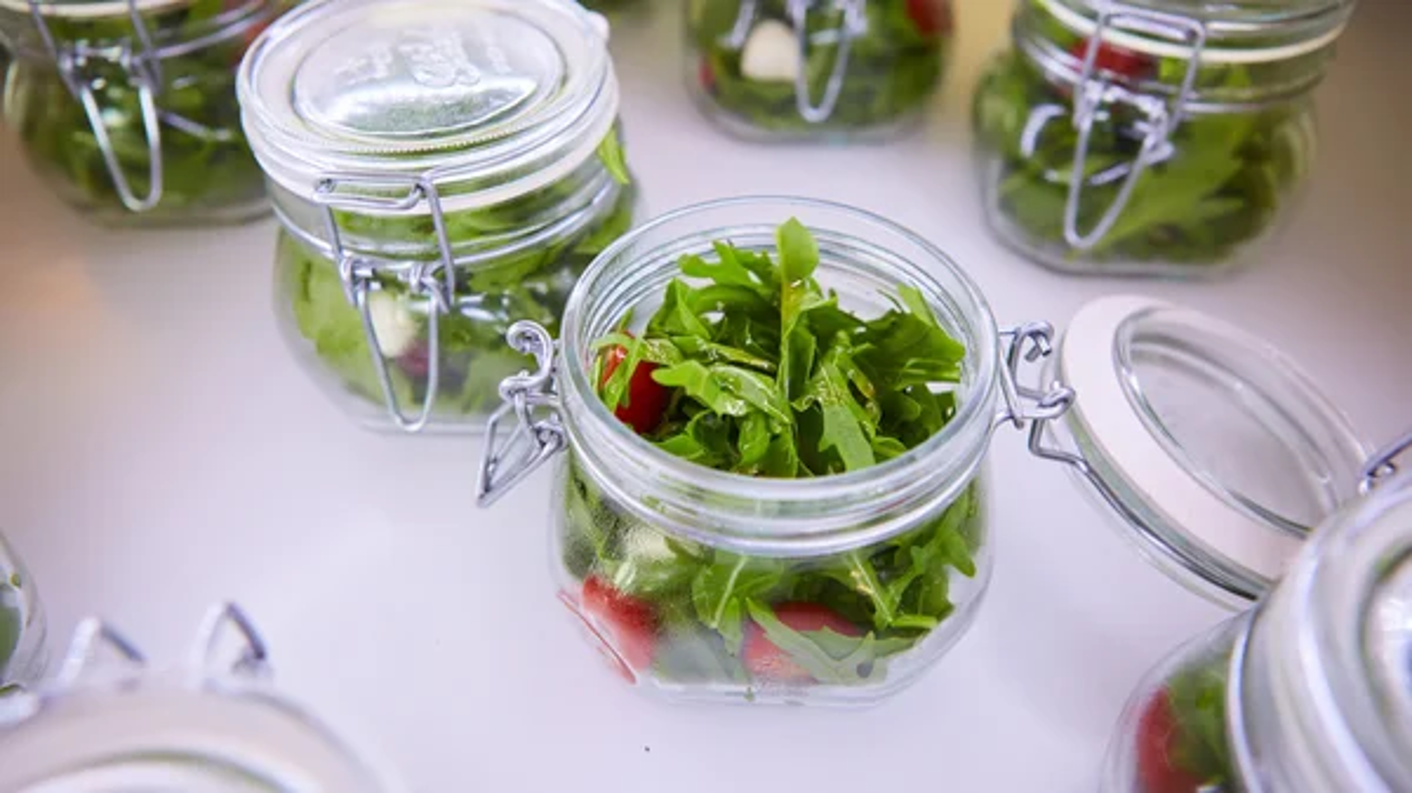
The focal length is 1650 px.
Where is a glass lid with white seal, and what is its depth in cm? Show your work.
Pixel: (1201, 443)
Edges: (1069, 328), (1307, 535)
Span in pixels = √((1307 - 1069)² + (535 - 328)²) = 315 px
Physical span ≈ 8.1 cm
Depth = focal length × physical span / span in pixels = 1650 × 8.1 / 315 = 42.4 cm
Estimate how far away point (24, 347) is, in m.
0.486
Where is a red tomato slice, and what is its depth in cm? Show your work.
Pixel: (777, 657)
Edges: (747, 667), (836, 612)
Span in pixels = √((836 - 747)² + (667 - 612)²) = 105 px
Physical span ≈ 2.3 cm
Depth = focal length × physical span / span in pixels = 1650 × 2.3 / 105 = 36.1 cm
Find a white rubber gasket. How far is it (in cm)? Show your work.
Pixel: (1151, 452)
Edges: (1069, 328), (1271, 580)
Span in pixels = √((1271 - 1069)² + (580 - 328)²) = 323 px
Physical span ≈ 7.7 cm
Depth = focal length × physical span / span in pixels = 1650 × 7.7 / 323 = 39.3 cm
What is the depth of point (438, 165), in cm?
39.6
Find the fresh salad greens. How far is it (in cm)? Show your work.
Pixel: (770, 420)
Edges: (737, 688), (803, 227)
Span in pixels = √((803 - 737)² + (688 - 227)²) = 466 px
Physical span ≈ 10.5 cm
Depth = focal length × physical span / span in pixels = 1650 × 10.5 / 466 = 37.2 cm
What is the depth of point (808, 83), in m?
0.540
